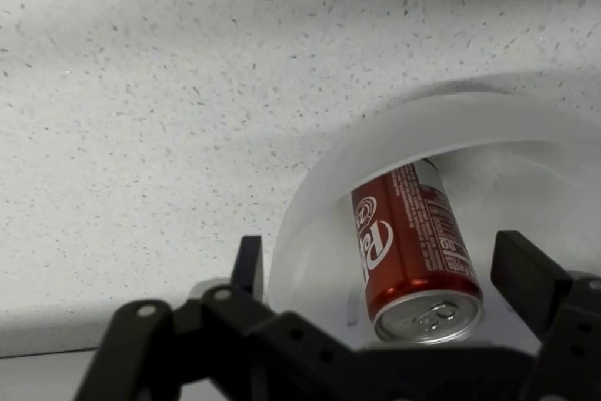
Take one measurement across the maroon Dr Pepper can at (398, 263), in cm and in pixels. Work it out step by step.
Actual size: about 5.4 cm
Edge pixels: (364, 276), (462, 240)
Size in the image = sqrt((462 - 364)^2 + (276 - 240)^2) = 104 px
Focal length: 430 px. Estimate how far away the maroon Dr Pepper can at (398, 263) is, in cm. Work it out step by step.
Depth = focal length * actual size / size in the image = 430 * 5.4 / 104 = 22.3 cm
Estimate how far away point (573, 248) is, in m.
0.28
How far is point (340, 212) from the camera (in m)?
0.30
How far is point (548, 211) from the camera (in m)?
0.29
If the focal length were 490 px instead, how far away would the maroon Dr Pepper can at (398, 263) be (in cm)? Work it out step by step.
Depth = focal length * actual size / size in the image = 490 * 5.4 / 104 = 25.4 cm
